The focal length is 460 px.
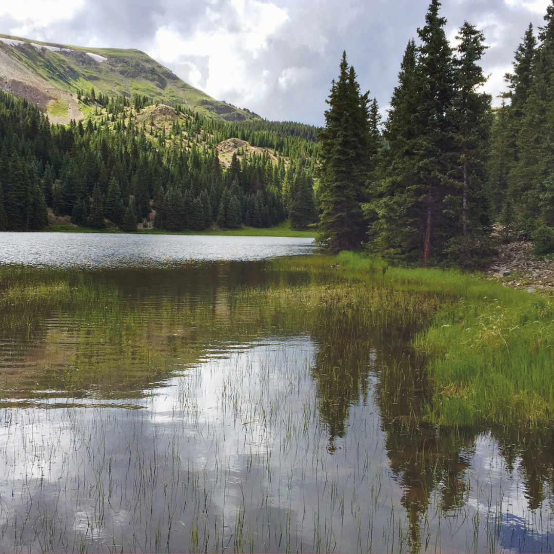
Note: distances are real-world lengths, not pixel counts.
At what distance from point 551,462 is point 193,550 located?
5060 mm

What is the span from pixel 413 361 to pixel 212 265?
29.5 metres

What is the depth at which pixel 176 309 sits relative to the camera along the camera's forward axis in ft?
61.6

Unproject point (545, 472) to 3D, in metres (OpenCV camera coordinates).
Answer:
(3.63, 2.64, 6.21)

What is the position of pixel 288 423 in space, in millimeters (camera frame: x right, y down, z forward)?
(199, 2539, 7949)

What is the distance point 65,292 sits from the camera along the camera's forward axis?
22.3 meters

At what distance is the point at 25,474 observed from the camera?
5.94 metres

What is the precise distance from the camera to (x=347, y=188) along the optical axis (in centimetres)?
4209

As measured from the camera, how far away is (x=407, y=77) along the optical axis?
33875 mm

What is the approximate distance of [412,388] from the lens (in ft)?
31.9

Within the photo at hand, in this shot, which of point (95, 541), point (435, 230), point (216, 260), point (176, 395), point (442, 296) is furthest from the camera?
point (216, 260)

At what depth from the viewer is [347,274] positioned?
101ft

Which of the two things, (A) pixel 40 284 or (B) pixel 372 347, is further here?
(A) pixel 40 284

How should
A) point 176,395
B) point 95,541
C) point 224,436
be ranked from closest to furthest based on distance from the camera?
point 95,541 → point 224,436 → point 176,395

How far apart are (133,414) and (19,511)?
295cm

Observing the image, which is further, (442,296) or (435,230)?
(435,230)

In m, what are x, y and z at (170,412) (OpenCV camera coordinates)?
(-1.91, 2.43, 8.27)

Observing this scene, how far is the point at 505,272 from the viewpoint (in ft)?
89.7

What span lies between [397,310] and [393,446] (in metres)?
11.8

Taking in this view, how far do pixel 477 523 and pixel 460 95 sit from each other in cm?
2771

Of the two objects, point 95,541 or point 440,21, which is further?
point 440,21

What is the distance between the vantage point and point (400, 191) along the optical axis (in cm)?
3234

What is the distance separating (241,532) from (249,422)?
307 centimetres
